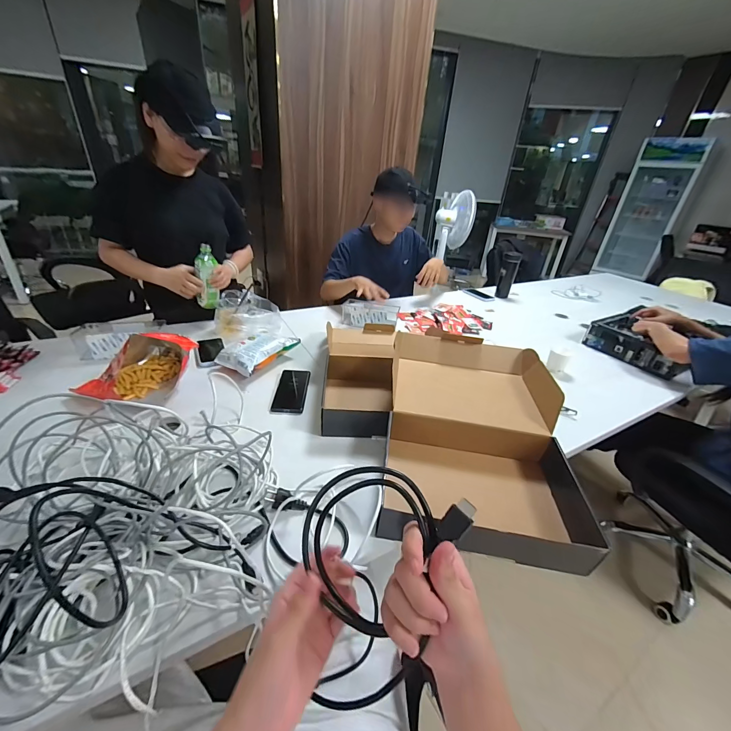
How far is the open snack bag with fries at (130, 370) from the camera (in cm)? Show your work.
Opposite edges: (70, 390), (197, 344)
Real size across the line of sight: about 32.9 cm
Size in the image = sqrt((197 - 70)^2 + (390 - 344)^2) = 135 px
Focal length: about 330 px
Depth = focal length * real size / size in the image = 330 * 32.9 / 135 = 80.4 cm
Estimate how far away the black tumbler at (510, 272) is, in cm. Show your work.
Opposite edges: (514, 251), (498, 298)
Real size across the line of sight: about 24.4 cm
Size in the image = sqrt((514 - 498)^2 + (298 - 251)^2) = 50 px
Depth = focal length * real size / size in the image = 330 * 24.4 / 50 = 161.0 cm
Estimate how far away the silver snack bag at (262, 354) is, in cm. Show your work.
Opposite edges: (214, 361), (299, 340)
Real size across the line of sight: about 25.4 cm
Size in the image = sqrt((299 - 214)^2 + (361 - 340)^2) = 88 px
Depth = focal length * real size / size in the image = 330 * 25.4 / 88 = 95.2 cm
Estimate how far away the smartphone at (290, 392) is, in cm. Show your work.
Opposite edges: (294, 370), (286, 413)
Real size across the line of sight: about 11.4 cm
Size in the image = sqrt((294 - 286)^2 + (413 - 370)^2) = 44 px
Depth = focal length * real size / size in the image = 330 * 11.4 / 44 = 85.5 cm
